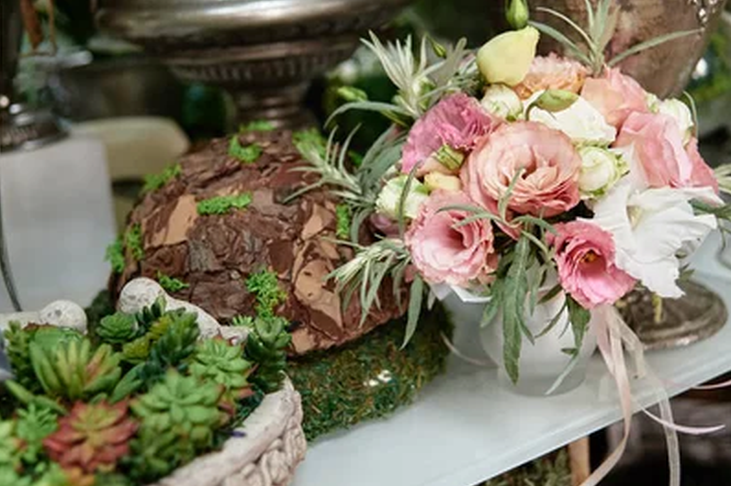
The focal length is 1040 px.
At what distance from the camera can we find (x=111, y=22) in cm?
92

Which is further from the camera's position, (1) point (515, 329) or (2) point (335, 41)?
(2) point (335, 41)

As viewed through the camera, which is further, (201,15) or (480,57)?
(201,15)

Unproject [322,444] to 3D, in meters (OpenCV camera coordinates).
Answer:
(-0.03, 0.14, 0.74)

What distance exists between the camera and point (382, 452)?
0.72 metres

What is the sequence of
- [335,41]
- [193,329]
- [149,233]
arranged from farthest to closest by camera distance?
[335,41] → [149,233] → [193,329]

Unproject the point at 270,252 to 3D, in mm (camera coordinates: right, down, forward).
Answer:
(-65, 6, 719)

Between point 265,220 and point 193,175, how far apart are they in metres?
0.08

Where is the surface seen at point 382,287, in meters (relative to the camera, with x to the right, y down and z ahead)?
(0.01, 0.03, 0.74)

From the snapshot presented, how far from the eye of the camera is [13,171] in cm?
103

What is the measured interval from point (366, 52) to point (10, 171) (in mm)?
414

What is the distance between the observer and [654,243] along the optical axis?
0.65 meters

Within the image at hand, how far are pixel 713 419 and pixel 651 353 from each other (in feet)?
1.10

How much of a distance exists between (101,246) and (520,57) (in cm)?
56

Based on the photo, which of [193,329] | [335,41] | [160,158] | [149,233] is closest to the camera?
[193,329]

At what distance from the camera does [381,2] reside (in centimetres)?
92

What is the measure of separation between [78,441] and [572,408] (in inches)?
15.2

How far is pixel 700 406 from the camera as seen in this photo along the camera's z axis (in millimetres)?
1139

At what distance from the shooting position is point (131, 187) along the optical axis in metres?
1.30

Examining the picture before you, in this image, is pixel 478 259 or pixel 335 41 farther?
pixel 335 41

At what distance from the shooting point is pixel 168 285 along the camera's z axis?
0.73m

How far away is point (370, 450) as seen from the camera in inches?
28.7

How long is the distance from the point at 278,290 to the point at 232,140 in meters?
0.16
